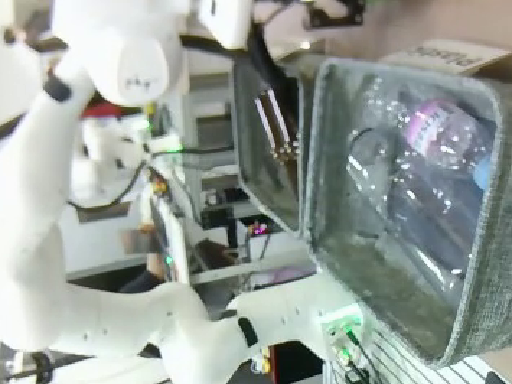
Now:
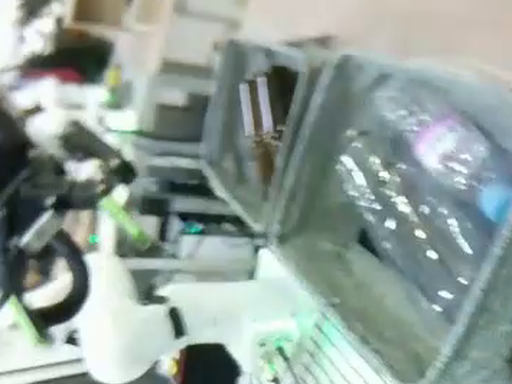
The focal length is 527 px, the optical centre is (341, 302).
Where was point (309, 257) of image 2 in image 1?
[343, 255]
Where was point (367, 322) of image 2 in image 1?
[398, 307]
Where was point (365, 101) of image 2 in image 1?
[360, 102]
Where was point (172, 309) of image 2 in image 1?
[240, 320]
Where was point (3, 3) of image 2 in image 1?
[26, 61]
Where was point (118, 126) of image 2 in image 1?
[164, 148]
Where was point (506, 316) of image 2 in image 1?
[508, 285]
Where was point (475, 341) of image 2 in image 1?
[482, 313]
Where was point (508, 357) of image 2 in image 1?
out of view
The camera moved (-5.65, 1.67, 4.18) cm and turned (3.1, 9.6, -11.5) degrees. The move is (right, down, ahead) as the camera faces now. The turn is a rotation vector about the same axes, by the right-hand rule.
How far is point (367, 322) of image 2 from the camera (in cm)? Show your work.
Same point in image 1: (398, 307)
Lens distortion: small
With the camera's turn undone = (398, 307) rotated by (-3.1, -9.6, 11.5) degrees = (305, 338)
Shift in x = 305 - 367 = -62 px
Pixels from centre = 305 - 341 = -36 px
Depth = (focal length * move right - pixels from centre * move ahead) / shift = (527 * (-5.65) - (-36) * 4.18) / (-62) = (-2977.55 - (-150.48)) / (-62) = -2827.07 / (-62) = 45.6 cm
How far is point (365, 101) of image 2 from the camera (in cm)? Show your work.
Same point in image 1: (360, 102)
Lens distortion: too large to triangulate
Depth ~ 52.7 cm
